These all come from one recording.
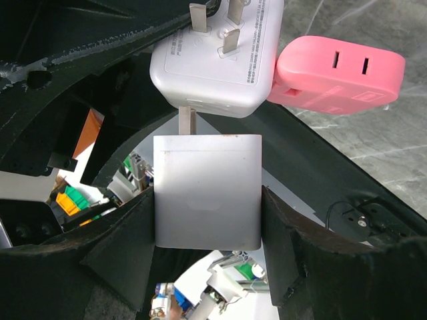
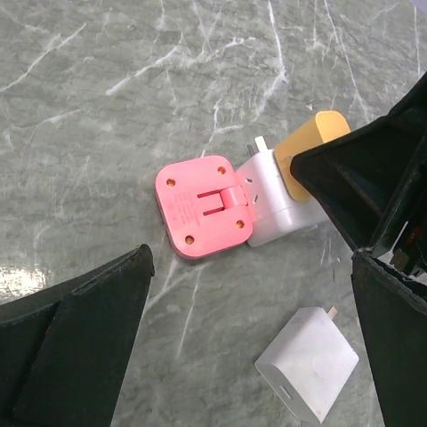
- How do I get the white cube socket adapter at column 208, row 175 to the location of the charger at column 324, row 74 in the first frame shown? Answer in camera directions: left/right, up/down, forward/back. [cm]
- 4.9cm right / 4.3cm up / 1.5cm back.
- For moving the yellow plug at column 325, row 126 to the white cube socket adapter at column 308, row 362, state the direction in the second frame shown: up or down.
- Down.
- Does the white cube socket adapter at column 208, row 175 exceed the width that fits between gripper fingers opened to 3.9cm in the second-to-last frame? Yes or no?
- Yes.
